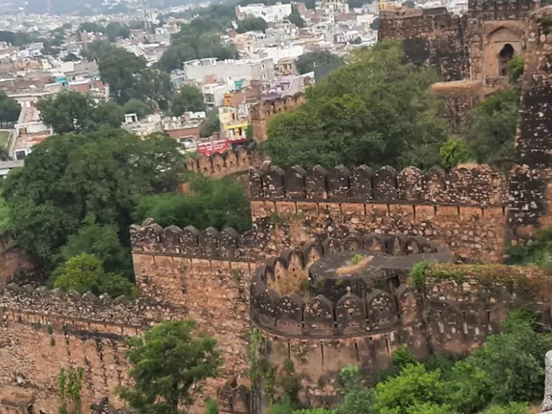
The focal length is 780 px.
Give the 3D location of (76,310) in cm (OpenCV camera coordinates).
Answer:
(-410, 215, 1701)

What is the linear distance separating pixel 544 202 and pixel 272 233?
6.67 m

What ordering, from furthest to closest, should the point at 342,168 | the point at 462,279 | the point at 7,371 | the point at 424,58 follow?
the point at 424,58
the point at 7,371
the point at 342,168
the point at 462,279

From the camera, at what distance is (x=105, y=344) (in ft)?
55.2

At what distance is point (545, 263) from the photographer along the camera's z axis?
1002cm

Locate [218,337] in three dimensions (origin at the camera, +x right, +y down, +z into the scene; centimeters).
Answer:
(-112, 266, 1626)

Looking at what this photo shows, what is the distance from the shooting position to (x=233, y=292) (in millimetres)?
15915

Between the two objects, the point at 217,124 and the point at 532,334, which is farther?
the point at 217,124

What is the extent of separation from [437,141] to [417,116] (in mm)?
993

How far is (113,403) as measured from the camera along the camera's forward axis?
1668 centimetres

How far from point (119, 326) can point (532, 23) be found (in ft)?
34.3

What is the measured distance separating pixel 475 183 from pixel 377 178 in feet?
6.51

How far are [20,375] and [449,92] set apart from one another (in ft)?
54.4

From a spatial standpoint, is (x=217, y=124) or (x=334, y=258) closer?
(x=334, y=258)

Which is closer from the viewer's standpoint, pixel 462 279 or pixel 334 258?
pixel 462 279

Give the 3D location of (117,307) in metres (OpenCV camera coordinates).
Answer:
(-3.22, 2.07, 16.76)

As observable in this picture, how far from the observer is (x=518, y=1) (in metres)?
29.6

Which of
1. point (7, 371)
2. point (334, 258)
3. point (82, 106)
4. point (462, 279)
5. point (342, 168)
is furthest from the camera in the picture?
point (82, 106)

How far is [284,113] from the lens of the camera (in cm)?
2369

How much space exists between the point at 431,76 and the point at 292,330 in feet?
61.8

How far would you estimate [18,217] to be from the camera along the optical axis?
933 inches

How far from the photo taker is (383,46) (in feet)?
96.2

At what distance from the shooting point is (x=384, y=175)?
1517 cm
